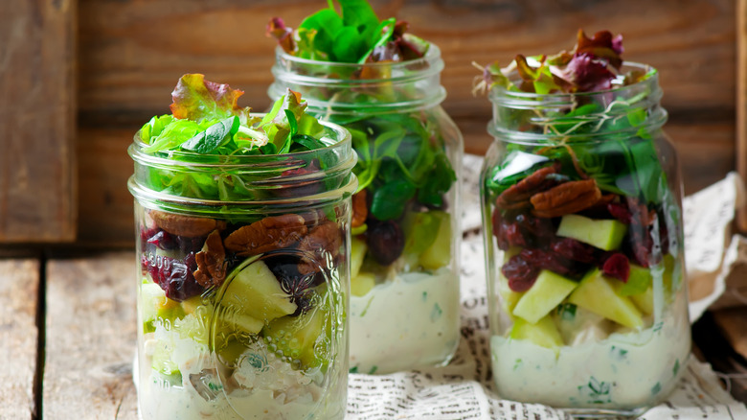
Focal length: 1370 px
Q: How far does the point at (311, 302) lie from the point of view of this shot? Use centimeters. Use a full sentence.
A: Seen from the camera, the point at (311, 302) lies at a depth of 49.1 cm.
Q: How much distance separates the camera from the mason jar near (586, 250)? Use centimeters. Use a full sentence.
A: The camera is separated from the mason jar near (586, 250) by 54.1 cm.
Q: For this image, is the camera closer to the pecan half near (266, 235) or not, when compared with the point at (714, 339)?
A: Yep
